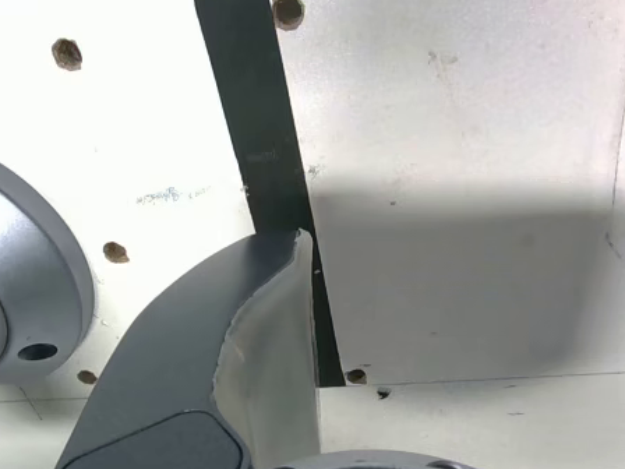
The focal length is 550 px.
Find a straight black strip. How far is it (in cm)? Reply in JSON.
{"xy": [236, 17], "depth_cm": 14.4}
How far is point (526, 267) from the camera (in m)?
0.18
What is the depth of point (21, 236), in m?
0.18
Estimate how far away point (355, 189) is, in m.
0.17
